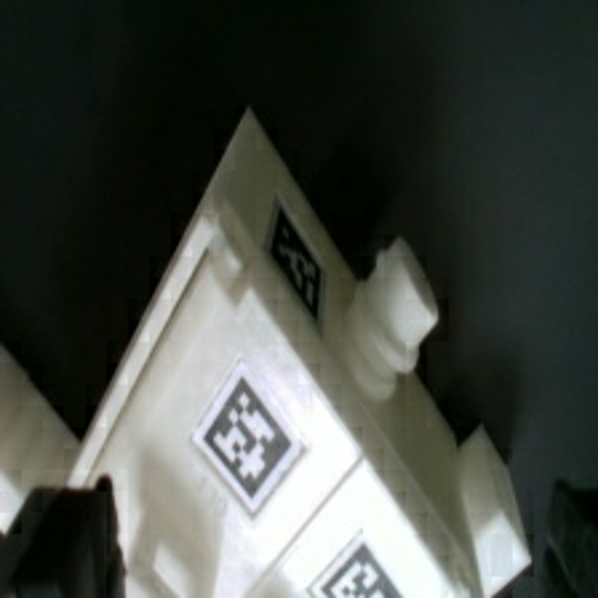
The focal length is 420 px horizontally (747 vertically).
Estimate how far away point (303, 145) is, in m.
0.16
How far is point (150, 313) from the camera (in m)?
0.12
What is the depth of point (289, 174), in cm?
16.3
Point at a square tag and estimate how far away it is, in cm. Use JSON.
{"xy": [246, 441], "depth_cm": 13.1}
